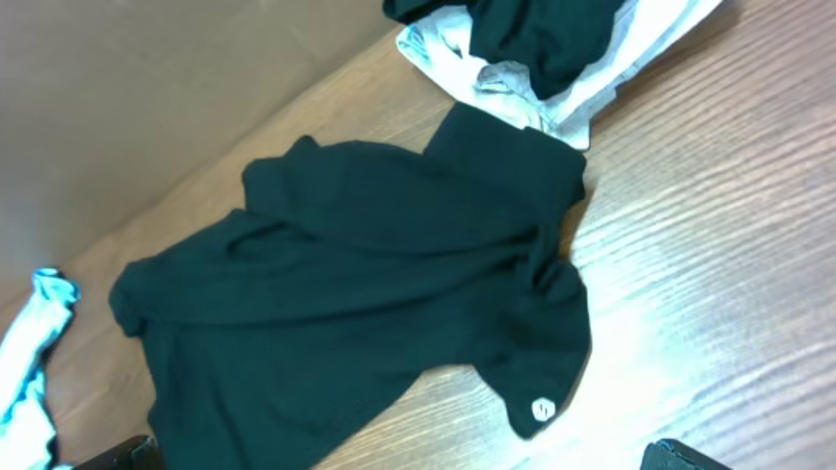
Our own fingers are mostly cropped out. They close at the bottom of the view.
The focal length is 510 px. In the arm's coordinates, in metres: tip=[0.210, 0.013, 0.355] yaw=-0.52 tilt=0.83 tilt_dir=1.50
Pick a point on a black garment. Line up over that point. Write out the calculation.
Black garment: pixel (383, 274)
Going straight down, the gripper lands at: (594, 444)
Error right in the picture ≈ -0.193 m
Error up in the picture ≈ 0.168 m
Picture right, in the arm's axes = (cos(yaw), sin(yaw)) = (cos(-0.52), sin(-0.52)) = (0.868, -0.497)
Picture up, in the arm's axes = (-sin(yaw), cos(yaw)) = (0.497, 0.868)
Move = error right × picture right + error up × picture up = -0.193 × (0.868, -0.497) + 0.168 × (0.497, 0.868) = (-0.084, 0.242) m
New position = tip + move = (0.210, 0.013) + (-0.084, 0.242) = (0.126, 0.255) m
Distance to move = √((-0.084)² + 0.242²) = 0.256 m
Lined up before the move (within 0.02 m)? 0.256 ≥ 0.02, so no
